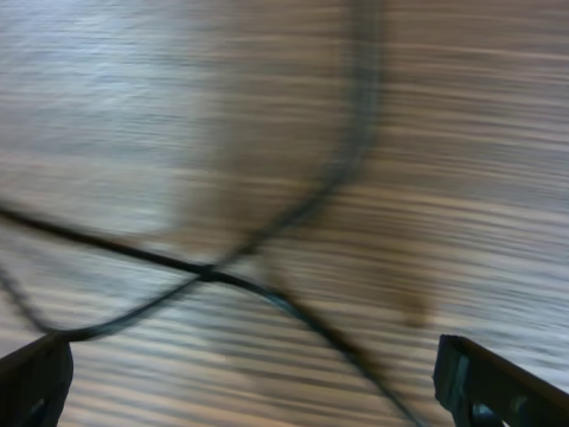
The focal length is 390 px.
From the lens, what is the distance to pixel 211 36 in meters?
0.09

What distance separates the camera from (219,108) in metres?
0.10

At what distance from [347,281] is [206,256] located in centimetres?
4.1

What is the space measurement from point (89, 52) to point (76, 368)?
111 mm

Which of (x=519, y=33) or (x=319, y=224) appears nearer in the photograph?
(x=519, y=33)

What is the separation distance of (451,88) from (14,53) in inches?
4.38

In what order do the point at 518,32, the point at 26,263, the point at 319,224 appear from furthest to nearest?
the point at 26,263, the point at 319,224, the point at 518,32

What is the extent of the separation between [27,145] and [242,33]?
0.07 metres

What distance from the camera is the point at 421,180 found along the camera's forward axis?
94mm

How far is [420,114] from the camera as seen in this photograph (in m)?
0.09

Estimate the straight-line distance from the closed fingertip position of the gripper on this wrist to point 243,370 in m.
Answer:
0.04

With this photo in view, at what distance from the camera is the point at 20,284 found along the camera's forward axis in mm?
127

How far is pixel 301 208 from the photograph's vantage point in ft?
0.33

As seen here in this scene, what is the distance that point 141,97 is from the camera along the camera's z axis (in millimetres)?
98

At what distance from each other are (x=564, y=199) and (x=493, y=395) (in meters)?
0.05

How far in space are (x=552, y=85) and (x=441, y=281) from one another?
0.05 metres

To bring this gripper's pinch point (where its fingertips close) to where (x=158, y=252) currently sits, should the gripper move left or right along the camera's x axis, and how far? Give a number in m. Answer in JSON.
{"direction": "left", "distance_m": 0.032}

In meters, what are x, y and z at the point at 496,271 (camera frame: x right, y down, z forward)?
(0.053, 0.014, 0.099)

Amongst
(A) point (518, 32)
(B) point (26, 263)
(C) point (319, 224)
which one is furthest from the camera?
(B) point (26, 263)

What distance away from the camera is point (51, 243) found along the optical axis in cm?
11.9

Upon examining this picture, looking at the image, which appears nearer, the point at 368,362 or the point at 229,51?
the point at 229,51

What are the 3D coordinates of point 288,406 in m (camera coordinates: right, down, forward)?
(0.001, 0.063, 0.126)

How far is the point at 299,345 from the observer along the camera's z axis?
117 mm

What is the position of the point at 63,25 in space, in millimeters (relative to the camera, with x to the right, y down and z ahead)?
(-57, -48, 94)

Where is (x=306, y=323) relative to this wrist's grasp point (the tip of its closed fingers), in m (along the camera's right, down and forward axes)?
(0.013, -0.002, 0.019)

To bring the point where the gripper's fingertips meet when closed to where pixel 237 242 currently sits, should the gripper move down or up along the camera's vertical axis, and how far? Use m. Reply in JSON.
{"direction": "up", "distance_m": 0.026}

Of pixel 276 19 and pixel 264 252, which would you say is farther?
pixel 264 252
